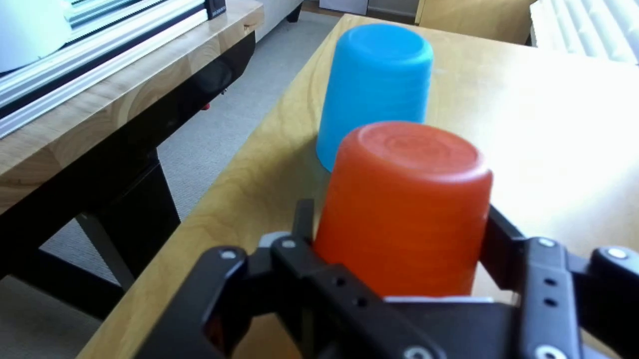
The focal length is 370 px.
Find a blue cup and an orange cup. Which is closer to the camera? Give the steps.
Blue cup: at (382, 59), depth ≈ 19.5 cm
Orange cup: at (405, 213), depth ≈ 12.1 cm
Depths: 12.1 < 19.5
Closer: orange cup
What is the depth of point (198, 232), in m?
0.212
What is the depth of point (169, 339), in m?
0.081
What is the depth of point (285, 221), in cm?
22.0
